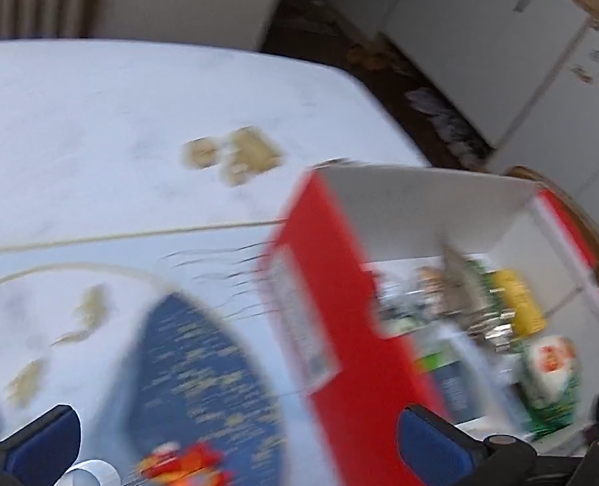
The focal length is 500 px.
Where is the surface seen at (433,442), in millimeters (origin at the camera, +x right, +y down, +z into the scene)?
(35, 49, 114)

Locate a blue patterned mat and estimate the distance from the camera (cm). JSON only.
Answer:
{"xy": [198, 367], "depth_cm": 31.1}

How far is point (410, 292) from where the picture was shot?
0.434m

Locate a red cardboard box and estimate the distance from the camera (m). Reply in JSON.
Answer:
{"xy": [330, 327], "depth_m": 0.297}

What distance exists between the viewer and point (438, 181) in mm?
379

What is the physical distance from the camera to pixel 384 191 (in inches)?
14.15

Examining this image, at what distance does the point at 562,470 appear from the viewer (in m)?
0.082

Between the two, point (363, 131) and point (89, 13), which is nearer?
point (363, 131)

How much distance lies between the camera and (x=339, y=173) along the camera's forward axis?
1.057 feet

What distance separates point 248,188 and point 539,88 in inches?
75.32

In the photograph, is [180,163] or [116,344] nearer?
[116,344]

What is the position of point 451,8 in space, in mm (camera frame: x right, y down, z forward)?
(776, -1168, 2184)

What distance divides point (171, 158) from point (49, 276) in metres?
0.165

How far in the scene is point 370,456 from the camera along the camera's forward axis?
10.44 inches

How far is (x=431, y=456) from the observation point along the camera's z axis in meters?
0.114

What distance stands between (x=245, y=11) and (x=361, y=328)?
1.288 m

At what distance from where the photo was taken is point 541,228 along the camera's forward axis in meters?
0.455

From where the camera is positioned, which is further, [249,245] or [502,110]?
[502,110]

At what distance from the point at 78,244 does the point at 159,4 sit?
42.50 inches

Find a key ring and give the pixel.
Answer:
[189, 476]
